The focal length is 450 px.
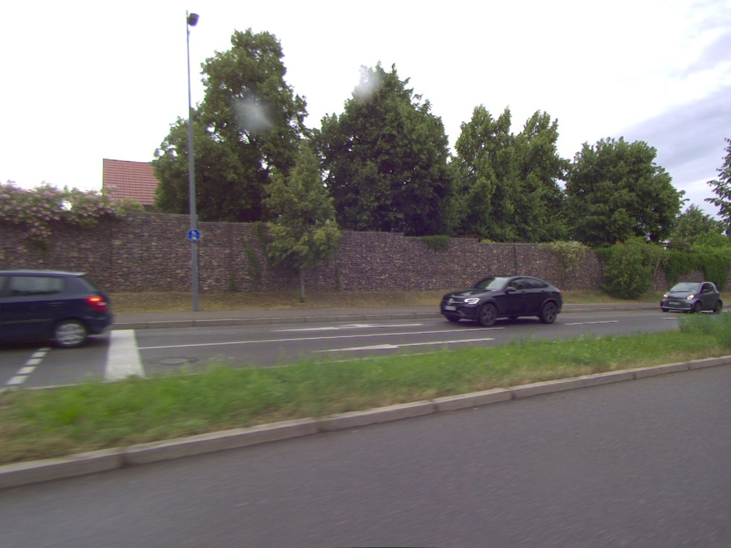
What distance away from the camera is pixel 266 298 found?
18.7 m

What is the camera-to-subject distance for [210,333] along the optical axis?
427 inches

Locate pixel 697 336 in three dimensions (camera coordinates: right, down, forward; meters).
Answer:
(7.47, 1.36, 9.69)

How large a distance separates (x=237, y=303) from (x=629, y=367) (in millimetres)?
14155

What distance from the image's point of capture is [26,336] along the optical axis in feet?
29.0

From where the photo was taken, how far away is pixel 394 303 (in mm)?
19081

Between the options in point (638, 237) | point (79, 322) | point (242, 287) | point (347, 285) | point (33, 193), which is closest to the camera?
point (79, 322)

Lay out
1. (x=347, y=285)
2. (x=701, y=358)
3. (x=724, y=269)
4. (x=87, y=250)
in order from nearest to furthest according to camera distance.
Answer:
(x=701, y=358) → (x=87, y=250) → (x=347, y=285) → (x=724, y=269)

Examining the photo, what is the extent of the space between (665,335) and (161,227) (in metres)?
17.1

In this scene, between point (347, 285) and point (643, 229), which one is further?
point (643, 229)

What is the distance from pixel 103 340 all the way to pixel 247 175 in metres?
14.7

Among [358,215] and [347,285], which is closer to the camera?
[347,285]

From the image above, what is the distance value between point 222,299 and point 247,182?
7.43 meters

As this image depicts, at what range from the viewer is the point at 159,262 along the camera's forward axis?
17901 millimetres

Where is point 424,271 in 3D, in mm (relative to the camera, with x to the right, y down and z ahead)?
(3212, -128, 24024)

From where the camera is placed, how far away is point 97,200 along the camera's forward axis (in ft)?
54.5

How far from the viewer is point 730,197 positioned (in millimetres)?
12439

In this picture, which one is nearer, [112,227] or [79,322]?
[79,322]

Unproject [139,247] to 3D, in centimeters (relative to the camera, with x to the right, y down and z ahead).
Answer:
(-856, -97, 1762)

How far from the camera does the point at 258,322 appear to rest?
42.9 feet

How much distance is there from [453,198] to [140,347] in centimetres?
2146

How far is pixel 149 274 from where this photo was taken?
1771 centimetres

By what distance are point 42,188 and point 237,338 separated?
1078cm
